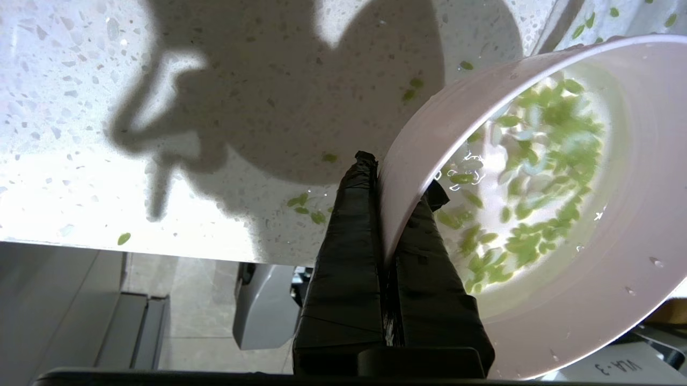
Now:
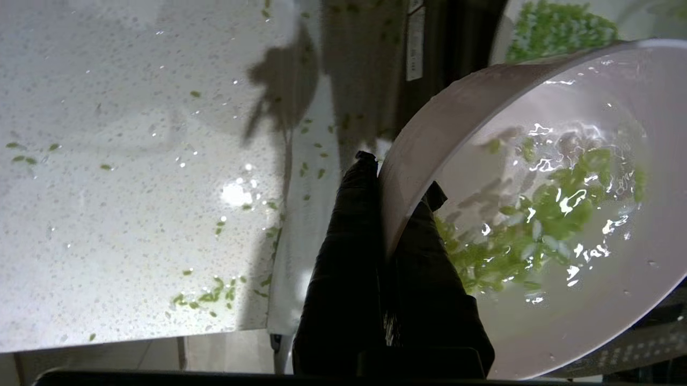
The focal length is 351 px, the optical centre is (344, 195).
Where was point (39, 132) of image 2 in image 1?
out of view
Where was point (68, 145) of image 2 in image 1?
out of view
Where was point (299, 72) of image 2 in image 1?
out of view
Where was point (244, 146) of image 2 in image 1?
out of view
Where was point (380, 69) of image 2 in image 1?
out of view
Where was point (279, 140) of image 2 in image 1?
out of view
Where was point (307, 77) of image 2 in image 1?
out of view
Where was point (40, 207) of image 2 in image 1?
out of view
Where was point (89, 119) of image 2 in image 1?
out of view
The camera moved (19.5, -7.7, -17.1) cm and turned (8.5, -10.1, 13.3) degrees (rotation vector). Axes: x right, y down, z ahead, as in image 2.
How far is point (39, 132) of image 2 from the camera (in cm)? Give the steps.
In image 1: out of view, so can't triangulate
Depth by eye ~ 31.6 cm
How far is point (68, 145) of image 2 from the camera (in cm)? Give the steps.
In image 1: out of view, so can't triangulate
Depth by eye ~ 32.3 cm
